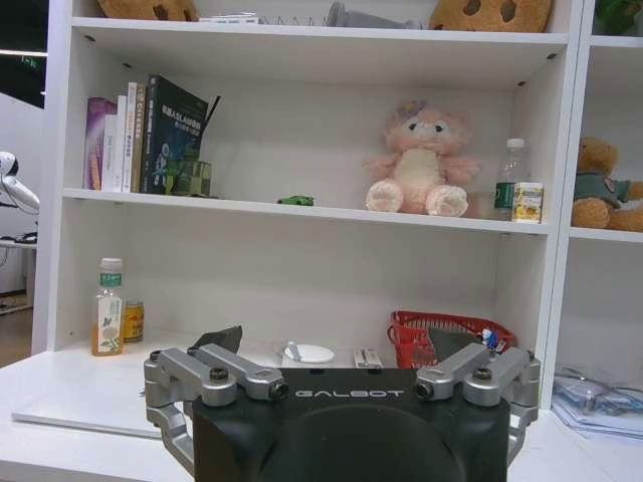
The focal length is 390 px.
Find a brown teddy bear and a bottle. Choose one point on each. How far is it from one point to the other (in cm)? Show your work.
Brown teddy bear: pixel (595, 205), depth: about 72.0 cm
Bottle: pixel (108, 301), depth: about 81.1 cm
Gap across the image: about 96.6 cm
Depth gap = 81.1 - 72.0 = 9.1 cm
Distance = sqrt(gap across the image^2 + depth gap^2) = sqrt(96.6^2 + 9.1^2) = 97.0 cm
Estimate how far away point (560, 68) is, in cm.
72.5
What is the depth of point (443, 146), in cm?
85.1
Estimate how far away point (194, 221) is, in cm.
102.4
